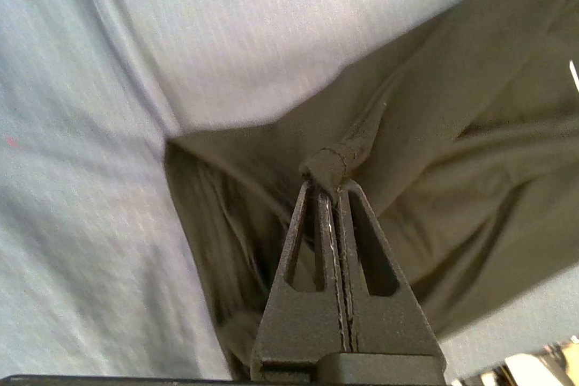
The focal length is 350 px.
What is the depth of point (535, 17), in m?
0.228
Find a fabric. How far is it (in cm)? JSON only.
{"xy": [490, 157], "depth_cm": 21.9}
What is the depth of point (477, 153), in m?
0.220
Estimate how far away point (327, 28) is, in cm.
23.5
